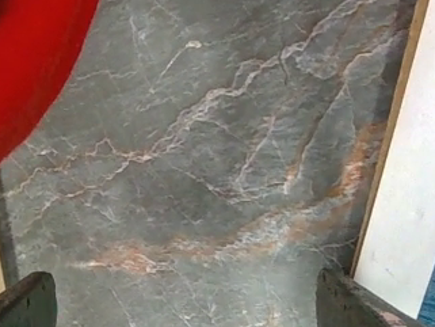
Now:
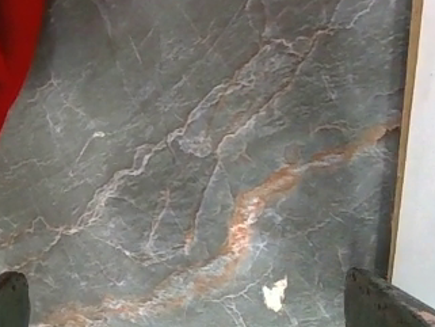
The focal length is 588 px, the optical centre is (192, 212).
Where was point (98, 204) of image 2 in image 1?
[181, 128]
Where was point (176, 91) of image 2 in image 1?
out of view
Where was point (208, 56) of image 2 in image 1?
out of view
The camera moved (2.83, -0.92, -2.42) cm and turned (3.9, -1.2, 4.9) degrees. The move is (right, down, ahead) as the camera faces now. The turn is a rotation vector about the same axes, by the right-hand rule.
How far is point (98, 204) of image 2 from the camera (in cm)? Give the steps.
Match in image 1: (181, 128)
Lens distortion: small
Corrected for the turn = (181, 128) rotated by (-3.9, 1.2, -4.9) degrees = (188, 169)
Parallax in x = 188 - 98 = 90 px
Pixels from centre = 188 - 192 = -4 px
Depth = (focal length × move right - pixels from centre × move ahead) / parallax = (588 × 2.83 - (-4) × (-2.42)) / 90 = (1664.04 - 9.68) / 90 = 1654.36 / 90 = 18.4 cm
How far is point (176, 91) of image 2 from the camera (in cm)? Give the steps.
Match in image 1: out of view, so can't triangulate
Depth by eye ≈ 16.0 cm
